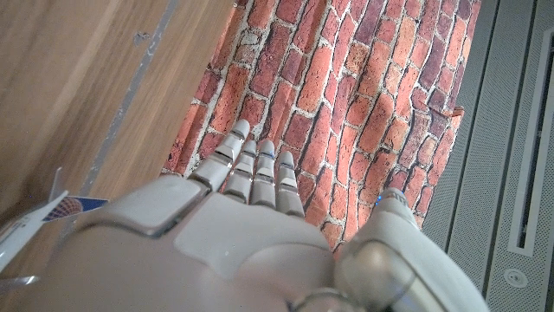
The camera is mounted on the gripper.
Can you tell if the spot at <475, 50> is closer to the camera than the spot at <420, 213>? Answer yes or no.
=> no
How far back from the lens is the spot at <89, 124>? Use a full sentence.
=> From where the picture was taken, the spot at <89, 124> is about 18.7 cm away.
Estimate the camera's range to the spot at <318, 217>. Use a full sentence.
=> Relative to the camera, the spot at <318, 217> sits at a depth of 57.5 cm.
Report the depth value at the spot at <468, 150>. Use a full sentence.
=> The distance between the lens and the spot at <468, 150> is 122.7 cm.
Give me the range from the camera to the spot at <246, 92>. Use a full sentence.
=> The distance between the lens and the spot at <246, 92> is 52.9 cm.
